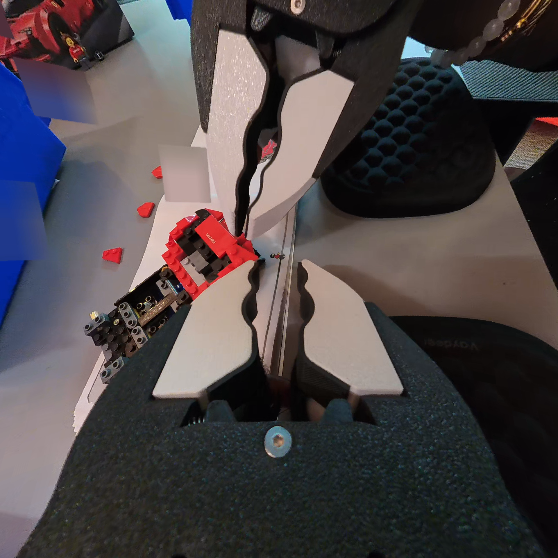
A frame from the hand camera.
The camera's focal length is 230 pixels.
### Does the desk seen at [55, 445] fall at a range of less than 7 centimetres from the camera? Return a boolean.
false

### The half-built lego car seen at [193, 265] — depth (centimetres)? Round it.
17 centimetres

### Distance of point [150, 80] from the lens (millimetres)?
344 millimetres

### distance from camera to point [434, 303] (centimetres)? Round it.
15 centimetres

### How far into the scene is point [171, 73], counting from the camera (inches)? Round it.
13 inches

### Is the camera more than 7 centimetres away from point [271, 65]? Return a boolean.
true

